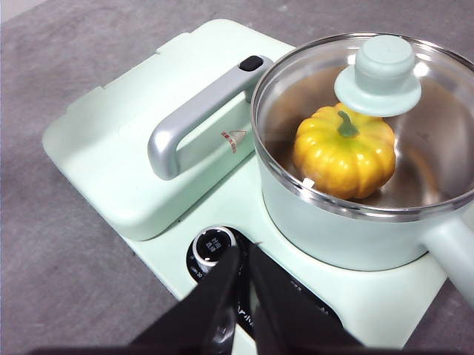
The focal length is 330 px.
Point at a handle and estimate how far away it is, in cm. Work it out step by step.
Position in the image: (242, 78)
Endpoints: (152, 166), (255, 55)
Apparent span = sqrt((255 - 152)^2 + (166 - 55)^2) = 151 px
True span ≈ 13.1 cm
Depth = focal length * true span / apparent span = 330 * 13.1 / 151 = 28.6 cm
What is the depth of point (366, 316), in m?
0.229
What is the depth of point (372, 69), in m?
0.185
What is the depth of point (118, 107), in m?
0.336
